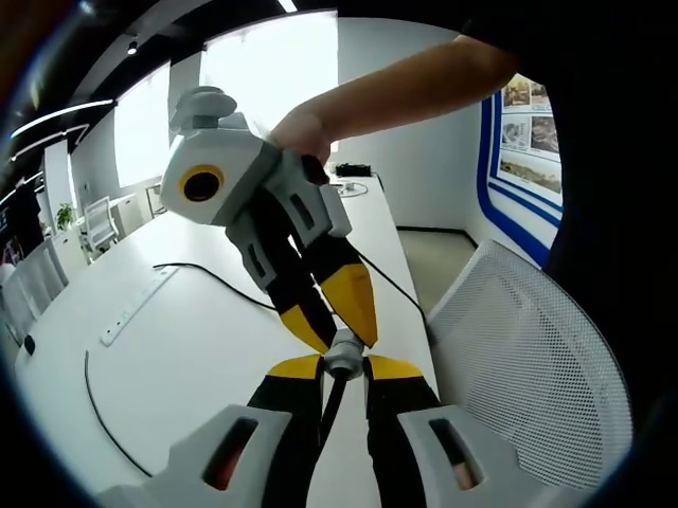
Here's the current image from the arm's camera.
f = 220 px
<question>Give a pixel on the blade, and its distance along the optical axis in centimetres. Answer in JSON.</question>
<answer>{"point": null, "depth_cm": null}</answer>
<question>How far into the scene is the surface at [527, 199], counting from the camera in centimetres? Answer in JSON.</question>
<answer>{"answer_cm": 120.1}</answer>
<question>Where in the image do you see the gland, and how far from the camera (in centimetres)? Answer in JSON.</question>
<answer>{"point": [341, 355], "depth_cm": 11.2}</answer>
